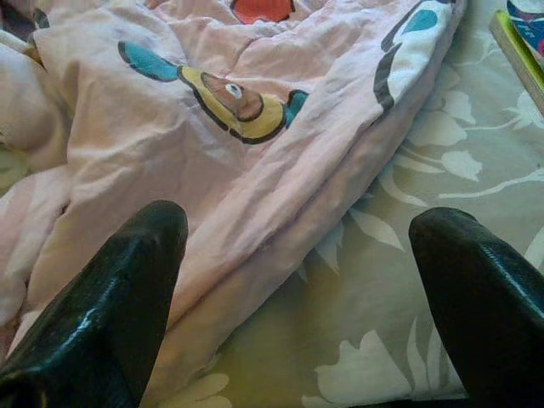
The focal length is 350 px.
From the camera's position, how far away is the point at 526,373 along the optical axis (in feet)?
0.19

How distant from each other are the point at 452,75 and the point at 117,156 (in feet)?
0.97

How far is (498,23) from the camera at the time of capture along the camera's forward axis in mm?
344

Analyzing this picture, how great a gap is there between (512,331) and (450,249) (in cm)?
2.3

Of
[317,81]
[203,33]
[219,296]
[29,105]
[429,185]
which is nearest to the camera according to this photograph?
[219,296]

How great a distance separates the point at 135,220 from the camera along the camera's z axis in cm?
8.6

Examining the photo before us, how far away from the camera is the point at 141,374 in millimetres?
71

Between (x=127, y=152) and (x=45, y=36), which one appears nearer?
(x=127, y=152)

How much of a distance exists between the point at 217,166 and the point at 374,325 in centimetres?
13.9

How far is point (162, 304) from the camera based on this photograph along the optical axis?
8.2 centimetres

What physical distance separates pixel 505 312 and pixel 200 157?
173mm

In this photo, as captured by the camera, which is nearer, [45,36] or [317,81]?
[45,36]

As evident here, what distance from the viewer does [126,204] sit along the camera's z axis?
7.07 inches

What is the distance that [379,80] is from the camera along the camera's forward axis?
24.3 centimetres

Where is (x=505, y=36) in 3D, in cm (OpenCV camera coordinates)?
(22.3, -16.5, 33.2)

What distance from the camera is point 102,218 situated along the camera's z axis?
0.17 meters

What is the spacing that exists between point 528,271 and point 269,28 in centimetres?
32.6

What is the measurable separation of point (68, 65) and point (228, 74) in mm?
132

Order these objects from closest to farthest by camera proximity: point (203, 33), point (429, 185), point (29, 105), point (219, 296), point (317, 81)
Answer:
point (219, 296) → point (29, 105) → point (429, 185) → point (317, 81) → point (203, 33)

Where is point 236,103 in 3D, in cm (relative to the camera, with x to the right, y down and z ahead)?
(-2.7, -7.0, 23.3)

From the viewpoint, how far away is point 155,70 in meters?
0.21

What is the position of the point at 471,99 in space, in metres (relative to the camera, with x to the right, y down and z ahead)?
(0.170, -0.094, 0.299)

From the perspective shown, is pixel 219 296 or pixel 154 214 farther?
pixel 219 296
